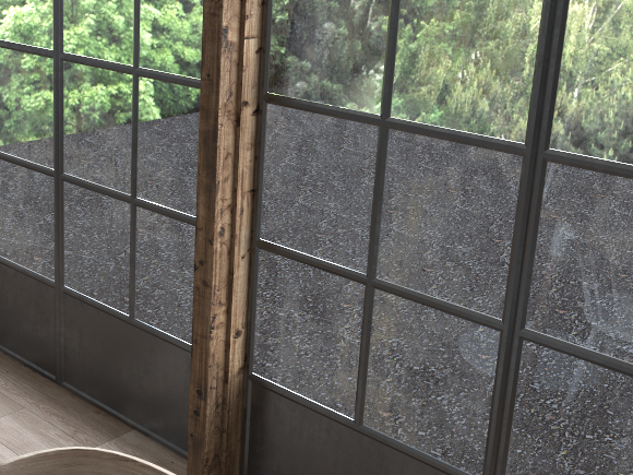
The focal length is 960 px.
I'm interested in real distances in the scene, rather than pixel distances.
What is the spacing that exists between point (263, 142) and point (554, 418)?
3.46ft

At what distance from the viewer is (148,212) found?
3.11m

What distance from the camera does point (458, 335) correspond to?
2.47m

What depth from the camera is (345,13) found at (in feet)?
8.10

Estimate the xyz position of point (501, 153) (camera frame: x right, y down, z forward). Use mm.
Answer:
(424, -196, 2287)

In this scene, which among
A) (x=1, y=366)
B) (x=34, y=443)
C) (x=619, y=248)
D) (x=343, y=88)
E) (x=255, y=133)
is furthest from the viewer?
(x=1, y=366)

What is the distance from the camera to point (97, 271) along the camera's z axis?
335cm

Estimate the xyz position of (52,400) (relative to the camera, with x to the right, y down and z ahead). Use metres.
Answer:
(-0.98, 0.61, 3.54)

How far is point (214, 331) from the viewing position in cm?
284

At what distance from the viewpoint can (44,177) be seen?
11.3ft

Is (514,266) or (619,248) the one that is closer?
(619,248)

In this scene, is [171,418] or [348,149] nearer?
[348,149]

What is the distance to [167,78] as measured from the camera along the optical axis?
2.92 meters

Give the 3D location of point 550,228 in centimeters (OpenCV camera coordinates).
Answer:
(52, -2, 225)

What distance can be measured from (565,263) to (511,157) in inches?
10.5

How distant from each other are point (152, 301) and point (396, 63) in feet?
4.14

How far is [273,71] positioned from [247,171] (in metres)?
0.30

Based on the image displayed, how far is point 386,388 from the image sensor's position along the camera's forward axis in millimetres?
2649

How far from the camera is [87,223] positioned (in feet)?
10.9

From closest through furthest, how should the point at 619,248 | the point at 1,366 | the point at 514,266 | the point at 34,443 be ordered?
the point at 619,248 → the point at 514,266 → the point at 34,443 → the point at 1,366

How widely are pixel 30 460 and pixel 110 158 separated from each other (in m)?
1.61

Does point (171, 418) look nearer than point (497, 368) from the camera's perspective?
No

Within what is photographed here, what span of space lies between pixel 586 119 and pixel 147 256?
1.56m
